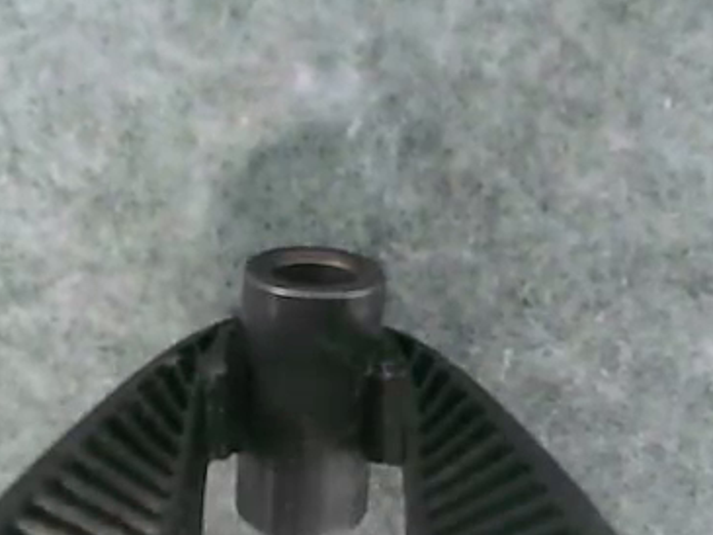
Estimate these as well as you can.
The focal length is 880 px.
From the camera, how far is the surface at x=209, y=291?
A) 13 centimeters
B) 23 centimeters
A) 13 centimeters
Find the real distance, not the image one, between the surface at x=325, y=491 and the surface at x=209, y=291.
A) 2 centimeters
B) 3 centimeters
B) 3 centimeters
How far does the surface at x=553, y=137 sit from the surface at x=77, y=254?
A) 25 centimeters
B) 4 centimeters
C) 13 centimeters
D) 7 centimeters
D) 7 centimeters
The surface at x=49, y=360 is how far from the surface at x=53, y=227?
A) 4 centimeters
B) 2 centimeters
B) 2 centimeters
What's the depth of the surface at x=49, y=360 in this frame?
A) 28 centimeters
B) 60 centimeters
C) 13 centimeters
C) 13 centimeters
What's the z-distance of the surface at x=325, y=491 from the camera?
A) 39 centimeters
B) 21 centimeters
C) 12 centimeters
C) 12 centimeters
